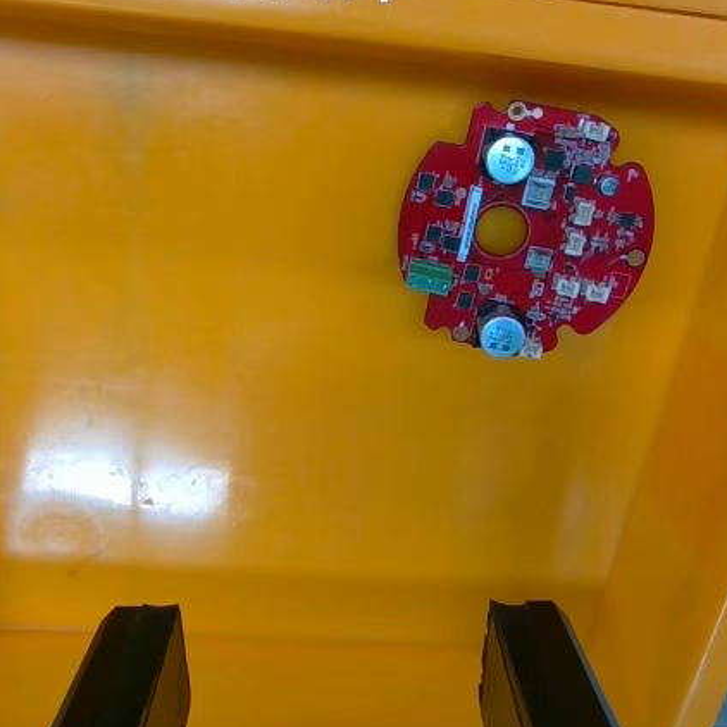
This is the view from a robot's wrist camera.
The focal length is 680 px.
the round red circuit board at (526, 226) width - 9.2 centimeters
the yellow bin at (202, 290) depth value - 25.6 centimeters
the round red circuit board at (526, 226) observed depth - 24.6 centimeters
